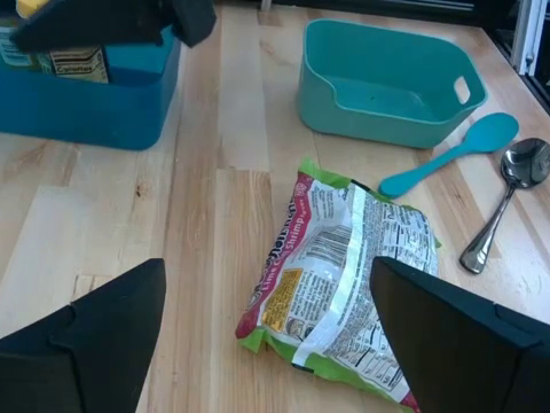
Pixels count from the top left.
Is the green-edged shrimp ramen packet @ (347, 279) more in the foreground than the point at (141, 382)? True or false?
=> False
Less than 32 inches from the camera: is that where the point at (450, 174) is? True or false?
=> True
Range to the point at (500, 309)? Tell me briefly.
=> Estimated at 3.1 inches.
How distant is the point at (57, 327) from the green-edged shrimp ramen packet @ (347, 279)? Tell me briefly.
=> ~6.7 inches
